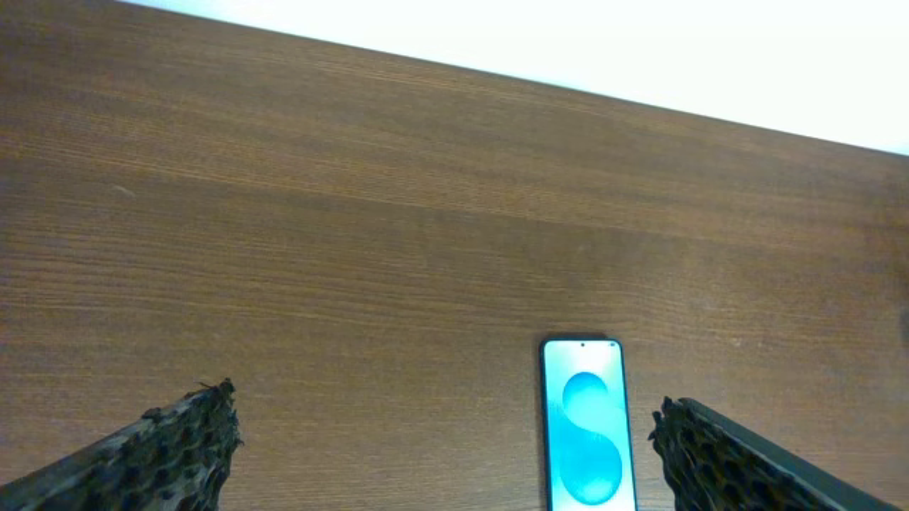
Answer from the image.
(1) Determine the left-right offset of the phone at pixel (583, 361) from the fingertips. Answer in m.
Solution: 0.108 meters right
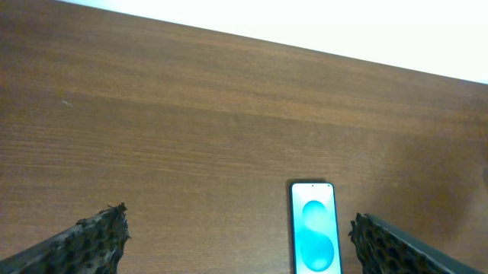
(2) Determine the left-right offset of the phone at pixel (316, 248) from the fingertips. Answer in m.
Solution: 0.108 meters right
